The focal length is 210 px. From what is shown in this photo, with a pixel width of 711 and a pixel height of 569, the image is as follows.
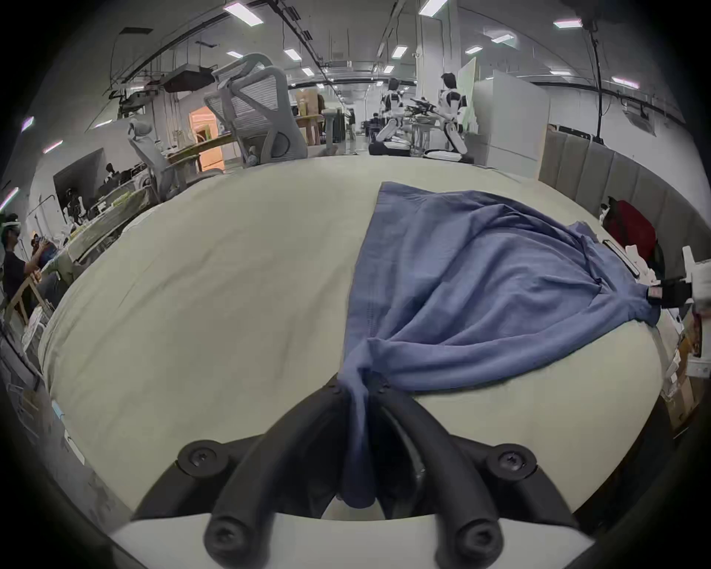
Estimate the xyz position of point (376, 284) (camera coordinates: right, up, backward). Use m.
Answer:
(0.019, 0.000, -0.195)

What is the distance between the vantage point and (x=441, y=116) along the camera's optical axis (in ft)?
6.488

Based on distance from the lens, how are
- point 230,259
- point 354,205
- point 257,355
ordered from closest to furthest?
point 257,355 < point 230,259 < point 354,205

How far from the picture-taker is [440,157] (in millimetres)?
2335

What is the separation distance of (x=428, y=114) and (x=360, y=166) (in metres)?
2.716

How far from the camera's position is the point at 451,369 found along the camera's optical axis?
0.409 feet

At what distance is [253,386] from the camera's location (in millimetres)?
123

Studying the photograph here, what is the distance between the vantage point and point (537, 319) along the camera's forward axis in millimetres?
150

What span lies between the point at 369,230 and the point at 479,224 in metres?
0.164

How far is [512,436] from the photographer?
90 mm

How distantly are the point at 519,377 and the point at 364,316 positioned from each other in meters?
0.135

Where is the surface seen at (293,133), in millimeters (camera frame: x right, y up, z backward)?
(-306, 740, -832)

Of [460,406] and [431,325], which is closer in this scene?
[460,406]

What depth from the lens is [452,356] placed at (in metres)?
0.127

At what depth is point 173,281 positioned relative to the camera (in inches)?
8.25

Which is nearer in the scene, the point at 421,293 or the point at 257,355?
the point at 257,355

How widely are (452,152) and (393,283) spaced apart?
3.094 meters

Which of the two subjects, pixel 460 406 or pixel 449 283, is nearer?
pixel 460 406

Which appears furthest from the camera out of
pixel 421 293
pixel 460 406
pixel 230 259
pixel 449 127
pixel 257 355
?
pixel 449 127

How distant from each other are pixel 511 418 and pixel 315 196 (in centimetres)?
44.2

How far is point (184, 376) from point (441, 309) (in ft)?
0.708

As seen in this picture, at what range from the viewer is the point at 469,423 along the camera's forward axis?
0.103 m

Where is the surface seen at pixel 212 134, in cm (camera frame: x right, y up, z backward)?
(-452.7, 473.1, -447.0)
